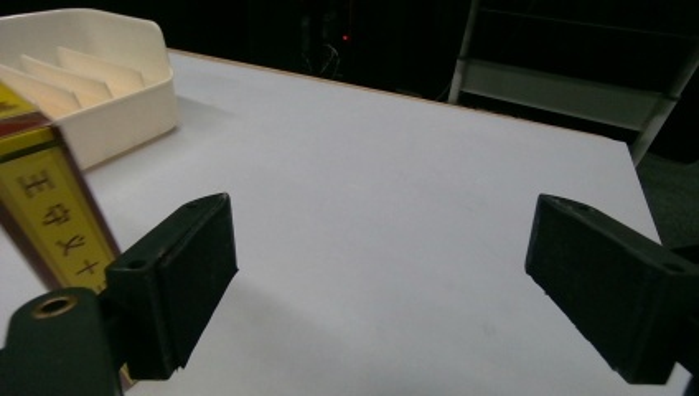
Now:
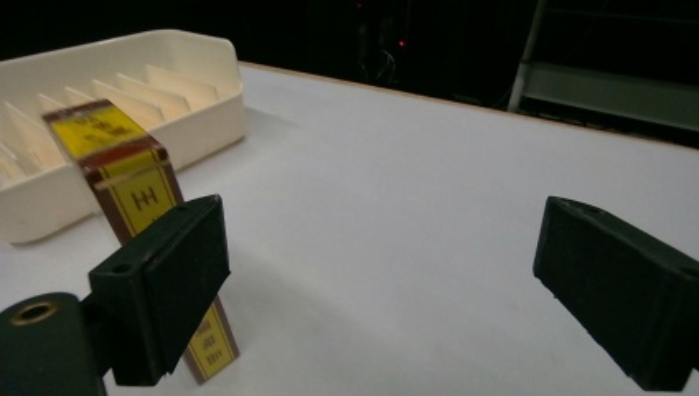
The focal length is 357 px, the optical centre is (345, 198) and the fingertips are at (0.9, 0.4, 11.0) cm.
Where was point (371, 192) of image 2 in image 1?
[315, 182]
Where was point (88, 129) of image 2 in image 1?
out of view
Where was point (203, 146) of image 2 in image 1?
[129, 136]
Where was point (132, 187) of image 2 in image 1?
[20, 171]
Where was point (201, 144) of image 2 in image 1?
[127, 134]
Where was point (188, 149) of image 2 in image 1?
[112, 139]
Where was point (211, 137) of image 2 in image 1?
[138, 127]
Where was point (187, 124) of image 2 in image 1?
[108, 112]
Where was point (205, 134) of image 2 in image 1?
[130, 123]
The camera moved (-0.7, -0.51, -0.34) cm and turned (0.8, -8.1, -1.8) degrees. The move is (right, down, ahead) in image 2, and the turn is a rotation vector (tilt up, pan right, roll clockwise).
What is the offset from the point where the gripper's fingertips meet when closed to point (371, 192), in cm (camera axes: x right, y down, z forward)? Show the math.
In image 1: (315, 182)
Lens distortion: small
With the camera's turn undone = (315, 182) rotated by (-0.8, 8.1, 1.8) degrees = (366, 187)
Disparity in x = 366 - 371 = -5 px, too small to triangulate
Depth by eye ≈ 28.7 cm
Right of the camera = (x - centre x) · depth / focal length = (371 - 345) · 28.7 / 357 = 2.1 cm
Down from the camera = (y - centre y) · depth / focal length = (192 - 198) · 28.7 / 357 = -0.5 cm
From the fingertips = (right, down, depth) - fingertips = (2.1, -0.5, 28.7) - (0.9, 0.4, 11.0) = (1.2, -0.9, 17.7) cm
Would closing now pinch that exact spot? no
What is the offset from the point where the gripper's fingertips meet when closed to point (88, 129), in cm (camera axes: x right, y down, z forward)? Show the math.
In image 1: out of view, so can't triangulate
Depth by eye ≈ 11.6 cm
Right of the camera ≈ -8.5 cm
Down from the camera ≈ -2.3 cm
From the fingertips = (right, down, depth) - fingertips = (-8.5, -2.3, 11.6) - (0.9, 0.4, 11.0) = (-9.4, -2.7, 0.6) cm
Would closing now pinch that exact spot? no
